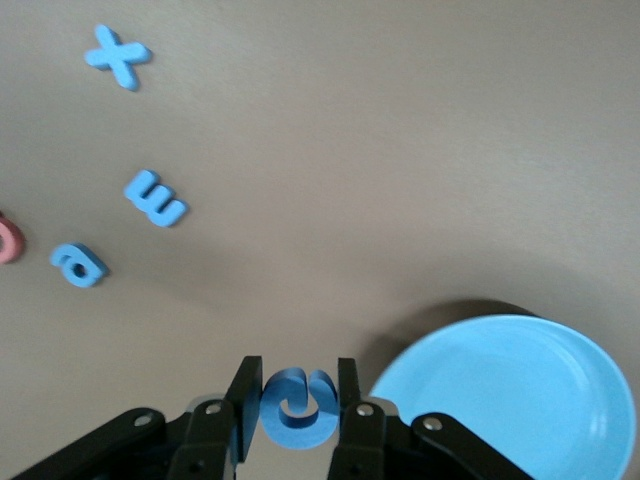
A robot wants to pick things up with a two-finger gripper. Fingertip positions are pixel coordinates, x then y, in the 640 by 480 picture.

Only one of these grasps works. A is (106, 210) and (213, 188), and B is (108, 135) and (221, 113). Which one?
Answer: A

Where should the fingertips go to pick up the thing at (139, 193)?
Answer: [[137, 222], [180, 175]]

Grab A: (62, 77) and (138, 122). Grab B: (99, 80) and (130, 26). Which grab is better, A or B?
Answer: B

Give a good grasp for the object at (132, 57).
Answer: [[80, 33], [158, 80]]

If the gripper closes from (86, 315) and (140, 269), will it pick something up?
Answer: No

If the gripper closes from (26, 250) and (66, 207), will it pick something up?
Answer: No

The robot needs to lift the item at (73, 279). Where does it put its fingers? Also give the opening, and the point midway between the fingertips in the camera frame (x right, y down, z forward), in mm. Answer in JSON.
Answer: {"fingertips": [[60, 282], [102, 243]], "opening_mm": 45, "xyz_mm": [-173, 14, 275]}

